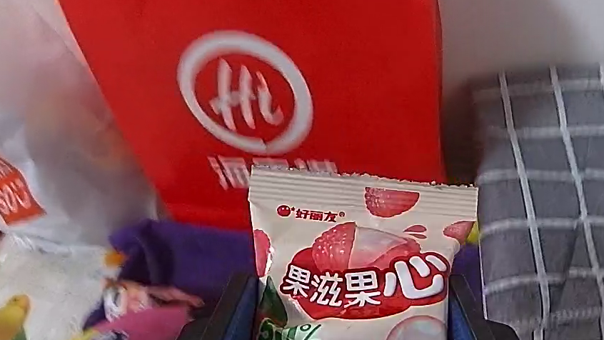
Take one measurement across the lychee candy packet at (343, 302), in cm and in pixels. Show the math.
True size ≈ 4.8 cm
Opposite edges: (260, 299), (446, 307)
Size in the image = √((446 - 260)² + (307 - 299)²) = 186 px
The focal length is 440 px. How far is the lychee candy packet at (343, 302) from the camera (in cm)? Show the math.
Distance = focal length · true size / size in the image = 440 · 4.8 / 186 = 11.4 cm
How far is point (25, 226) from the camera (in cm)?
33.7
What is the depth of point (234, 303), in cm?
10.1
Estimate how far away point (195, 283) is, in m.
0.337
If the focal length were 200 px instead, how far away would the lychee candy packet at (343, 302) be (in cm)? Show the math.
Distance = focal length · true size / size in the image = 200 · 4.8 / 186 = 5.2 cm
